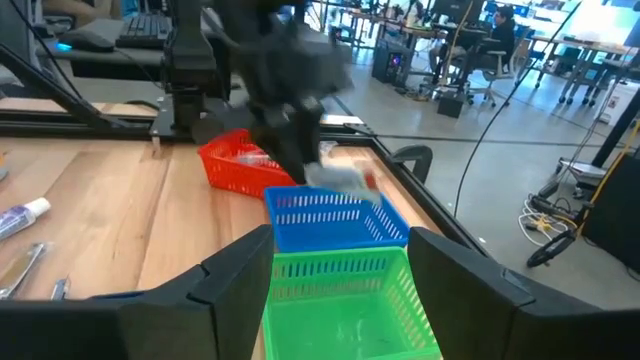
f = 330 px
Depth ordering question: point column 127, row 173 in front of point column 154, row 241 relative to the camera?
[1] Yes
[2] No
2
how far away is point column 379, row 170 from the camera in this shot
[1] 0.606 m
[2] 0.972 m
1
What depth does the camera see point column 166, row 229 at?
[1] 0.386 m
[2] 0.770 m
1
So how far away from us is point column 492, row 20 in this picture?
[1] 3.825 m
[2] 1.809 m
1
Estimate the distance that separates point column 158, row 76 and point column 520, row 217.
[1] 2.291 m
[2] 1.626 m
1
